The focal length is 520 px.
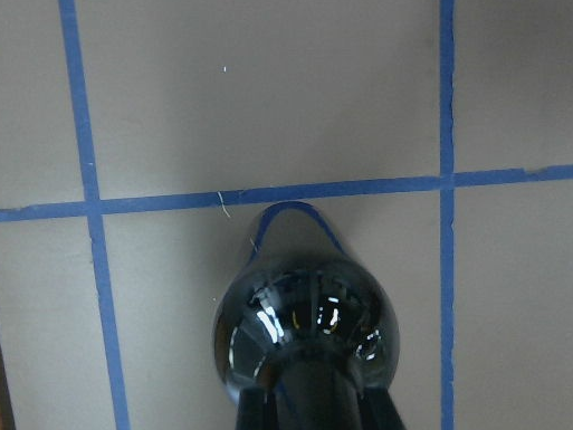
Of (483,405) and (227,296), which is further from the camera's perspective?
(483,405)

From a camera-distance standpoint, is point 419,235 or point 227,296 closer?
point 227,296

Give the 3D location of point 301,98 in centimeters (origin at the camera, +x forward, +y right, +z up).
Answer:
(34.5, 1.0, 7.7)

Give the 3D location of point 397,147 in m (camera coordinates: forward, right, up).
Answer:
(0.354, 0.075, 0.045)

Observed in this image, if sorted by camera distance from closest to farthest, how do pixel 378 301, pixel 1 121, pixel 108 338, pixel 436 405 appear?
pixel 378 301, pixel 1 121, pixel 108 338, pixel 436 405

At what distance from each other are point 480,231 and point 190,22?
0.24m

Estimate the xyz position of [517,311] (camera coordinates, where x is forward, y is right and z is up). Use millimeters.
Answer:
(378, 169, -70)

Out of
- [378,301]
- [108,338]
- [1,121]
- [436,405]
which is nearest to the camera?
[378,301]

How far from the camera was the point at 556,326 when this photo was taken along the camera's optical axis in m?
0.38

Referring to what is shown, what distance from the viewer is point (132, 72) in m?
0.34

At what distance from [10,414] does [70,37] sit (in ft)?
0.88

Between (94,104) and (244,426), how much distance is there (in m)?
0.27

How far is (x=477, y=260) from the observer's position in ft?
1.22

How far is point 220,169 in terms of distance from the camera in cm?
34.8

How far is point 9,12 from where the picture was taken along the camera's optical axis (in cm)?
32.4

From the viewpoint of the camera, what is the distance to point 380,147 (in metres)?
0.35

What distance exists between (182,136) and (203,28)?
0.229ft

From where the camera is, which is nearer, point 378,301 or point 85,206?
point 378,301

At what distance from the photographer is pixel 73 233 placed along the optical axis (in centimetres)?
34.8

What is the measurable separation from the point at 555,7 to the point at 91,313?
37.5 centimetres

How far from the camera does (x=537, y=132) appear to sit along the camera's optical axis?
14.14 inches

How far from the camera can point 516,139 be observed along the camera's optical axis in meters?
0.36

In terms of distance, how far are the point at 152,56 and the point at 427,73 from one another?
18.0cm
